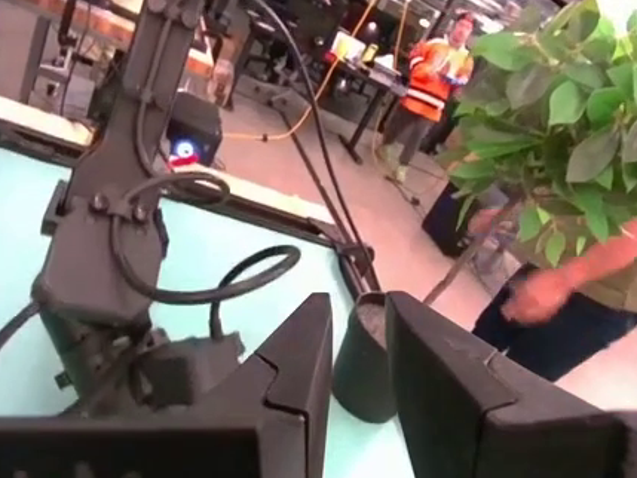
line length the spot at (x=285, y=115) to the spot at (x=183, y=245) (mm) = 4554
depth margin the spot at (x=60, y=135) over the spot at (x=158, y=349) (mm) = 374
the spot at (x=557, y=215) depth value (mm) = 366
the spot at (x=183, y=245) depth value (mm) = 600
